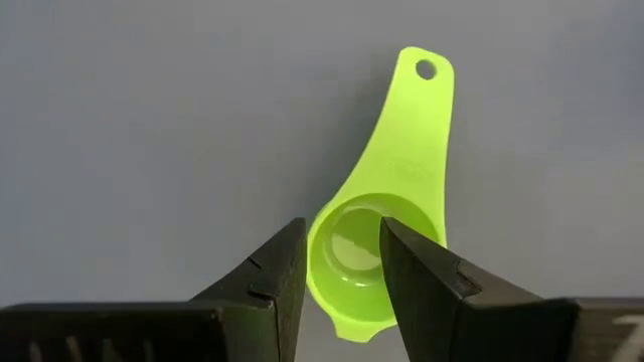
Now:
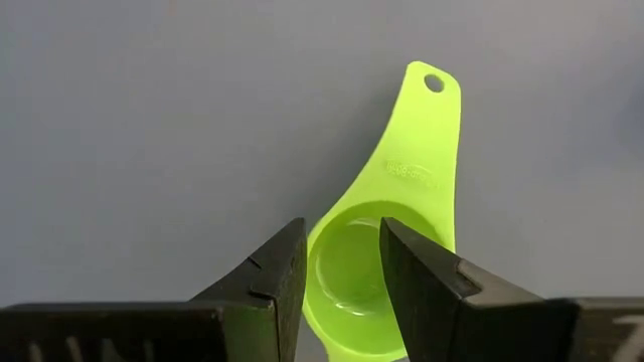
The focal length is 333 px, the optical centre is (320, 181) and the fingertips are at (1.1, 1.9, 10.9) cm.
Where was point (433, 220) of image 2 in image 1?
[426, 210]
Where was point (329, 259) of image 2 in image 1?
[334, 240]
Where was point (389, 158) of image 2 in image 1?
[384, 151]
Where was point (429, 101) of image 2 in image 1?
[420, 89]
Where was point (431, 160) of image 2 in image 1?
[422, 151]
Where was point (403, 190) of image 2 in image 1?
[397, 182]
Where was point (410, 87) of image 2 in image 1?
[401, 77]
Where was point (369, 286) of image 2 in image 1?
[372, 258]
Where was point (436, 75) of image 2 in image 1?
[429, 61]
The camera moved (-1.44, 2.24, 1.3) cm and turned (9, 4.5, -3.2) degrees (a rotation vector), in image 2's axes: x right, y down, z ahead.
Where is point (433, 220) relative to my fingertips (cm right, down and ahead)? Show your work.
Same point in image 1: (426, 210)
Lens distortion: small
With the camera's turn undone = (426, 210) rotated by (-9, -4.5, 3.2) degrees = (397, 268)
Disparity in y = 268 - 220 = 48 px
Pixels from centre = 268 - 181 = 87 px
Depth = (focal length * move down - pixels from centre * move ahead) / disparity = (333 * 2.24 - 87 * 1.3) / 48 = (745.92 - 113.1) / 48 = 632.82 / 48 = 13.2 cm
Right of the camera = (x - centre x) * depth / focal length = (433 - 320) * 13.2 / 333 = 4.5 cm
Down from the camera = (y - centre y) * depth / focal length = (220 - 181) * 13.2 / 333 = 1.5 cm
From the fingertips = (right, down, depth) - fingertips = (4.5, 1.5, 13.2) - (1.1, 1.9, 10.9) = (3.4, -0.4, 2.3) cm
Between the fingers? no
